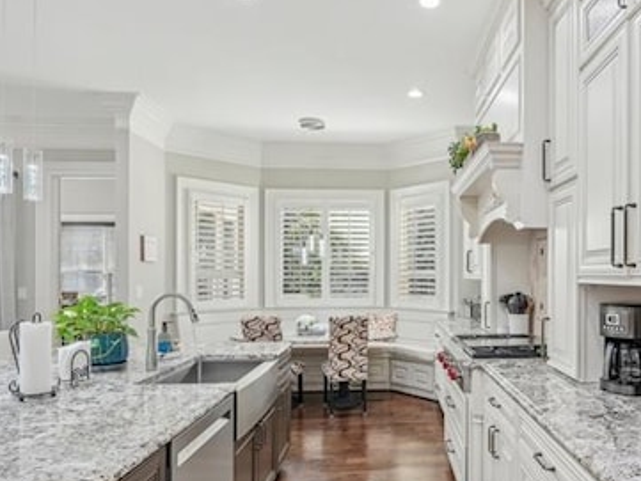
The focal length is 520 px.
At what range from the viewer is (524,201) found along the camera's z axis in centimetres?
263

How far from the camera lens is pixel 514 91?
9.36 ft

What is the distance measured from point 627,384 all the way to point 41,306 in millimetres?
5312

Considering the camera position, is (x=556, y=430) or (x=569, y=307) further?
(x=569, y=307)

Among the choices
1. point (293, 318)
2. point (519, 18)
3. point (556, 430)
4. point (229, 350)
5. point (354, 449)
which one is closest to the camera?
point (556, 430)

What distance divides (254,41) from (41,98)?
2.47 meters

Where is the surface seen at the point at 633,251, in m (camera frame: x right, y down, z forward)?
(1.13, 0.03, 1.70)

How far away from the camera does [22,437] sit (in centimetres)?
174

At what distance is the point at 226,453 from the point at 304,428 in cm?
268

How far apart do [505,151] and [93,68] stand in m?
3.41

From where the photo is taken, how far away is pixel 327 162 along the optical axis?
6.59 metres

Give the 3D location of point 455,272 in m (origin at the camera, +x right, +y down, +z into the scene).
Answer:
(1.51, 0.36, 5.54)

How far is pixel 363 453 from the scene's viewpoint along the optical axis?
4077 mm

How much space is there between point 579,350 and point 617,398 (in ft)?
1.08

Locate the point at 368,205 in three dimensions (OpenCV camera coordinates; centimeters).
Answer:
(64, -43, 648)

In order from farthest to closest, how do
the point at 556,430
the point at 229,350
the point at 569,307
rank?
1. the point at 229,350
2. the point at 569,307
3. the point at 556,430

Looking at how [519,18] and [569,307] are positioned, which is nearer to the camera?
[569,307]

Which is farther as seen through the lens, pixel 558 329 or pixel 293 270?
pixel 293 270

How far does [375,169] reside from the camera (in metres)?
6.51

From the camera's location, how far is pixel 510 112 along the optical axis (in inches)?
115

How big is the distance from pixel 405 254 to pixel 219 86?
277 cm

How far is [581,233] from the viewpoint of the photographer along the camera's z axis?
84.0 inches

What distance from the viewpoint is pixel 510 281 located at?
11.5ft
